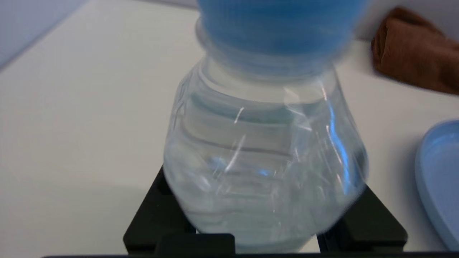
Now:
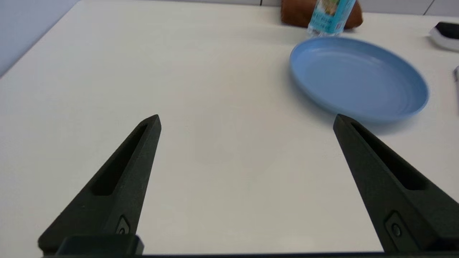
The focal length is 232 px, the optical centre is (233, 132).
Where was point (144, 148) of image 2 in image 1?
on the gripper
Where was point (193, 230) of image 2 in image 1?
out of view
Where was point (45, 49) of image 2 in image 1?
[12, 79]
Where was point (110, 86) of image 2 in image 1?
[98, 176]
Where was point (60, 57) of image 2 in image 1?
[30, 98]
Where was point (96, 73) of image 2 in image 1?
[82, 141]
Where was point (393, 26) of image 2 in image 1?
out of view
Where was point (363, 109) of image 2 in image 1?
out of view
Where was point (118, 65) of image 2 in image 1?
[122, 127]
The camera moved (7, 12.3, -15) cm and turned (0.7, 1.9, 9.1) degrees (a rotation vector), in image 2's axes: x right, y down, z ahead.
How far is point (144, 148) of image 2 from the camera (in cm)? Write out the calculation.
In image 1: it moves with the camera, so can't triangulate
Estimated depth ≈ 9.4 cm
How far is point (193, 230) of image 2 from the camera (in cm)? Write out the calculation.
In image 1: out of view, so can't triangulate
Estimated depth ≈ 21.6 cm
